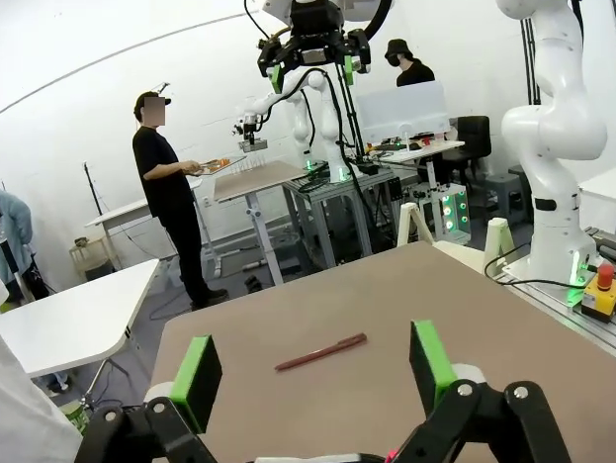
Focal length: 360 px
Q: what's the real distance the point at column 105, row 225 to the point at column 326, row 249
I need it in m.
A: 2.15 meters
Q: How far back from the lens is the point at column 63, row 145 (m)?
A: 3.36 meters
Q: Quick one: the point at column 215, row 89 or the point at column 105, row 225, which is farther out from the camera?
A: the point at column 215, row 89
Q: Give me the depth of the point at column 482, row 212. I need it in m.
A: 3.39 meters
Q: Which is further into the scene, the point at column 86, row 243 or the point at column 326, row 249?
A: the point at column 86, row 243
